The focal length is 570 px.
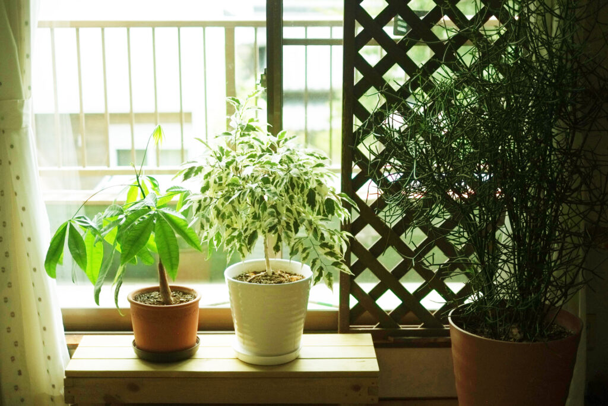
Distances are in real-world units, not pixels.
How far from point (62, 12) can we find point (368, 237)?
1527 millimetres

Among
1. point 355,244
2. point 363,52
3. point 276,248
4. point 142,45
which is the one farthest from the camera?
point 142,45

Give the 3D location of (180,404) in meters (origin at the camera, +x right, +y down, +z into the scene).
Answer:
(-0.46, 0.74, 2.10)

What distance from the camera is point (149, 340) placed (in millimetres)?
1779

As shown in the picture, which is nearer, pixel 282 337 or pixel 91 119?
pixel 282 337

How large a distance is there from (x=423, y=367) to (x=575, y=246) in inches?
30.5

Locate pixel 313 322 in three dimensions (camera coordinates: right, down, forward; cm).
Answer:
(4, 45, 216)

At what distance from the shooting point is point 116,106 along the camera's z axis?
291cm

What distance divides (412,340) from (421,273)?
0.80ft

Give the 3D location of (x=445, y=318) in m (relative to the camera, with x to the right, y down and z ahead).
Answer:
(0.51, 0.42, 2.05)

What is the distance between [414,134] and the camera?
1604mm

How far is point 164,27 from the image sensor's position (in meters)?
2.84

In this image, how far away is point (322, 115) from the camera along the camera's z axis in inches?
84.2

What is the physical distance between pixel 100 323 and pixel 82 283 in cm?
19

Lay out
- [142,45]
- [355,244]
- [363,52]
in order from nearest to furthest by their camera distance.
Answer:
[355,244]
[363,52]
[142,45]

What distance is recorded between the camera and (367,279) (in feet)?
7.32

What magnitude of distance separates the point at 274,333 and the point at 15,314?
0.86 m

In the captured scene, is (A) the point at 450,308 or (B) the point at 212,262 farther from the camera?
(B) the point at 212,262

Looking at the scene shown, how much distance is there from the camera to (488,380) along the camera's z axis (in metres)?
1.55

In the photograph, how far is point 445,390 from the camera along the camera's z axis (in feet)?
6.78

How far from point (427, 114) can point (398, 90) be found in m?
0.25

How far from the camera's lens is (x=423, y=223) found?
1.71m
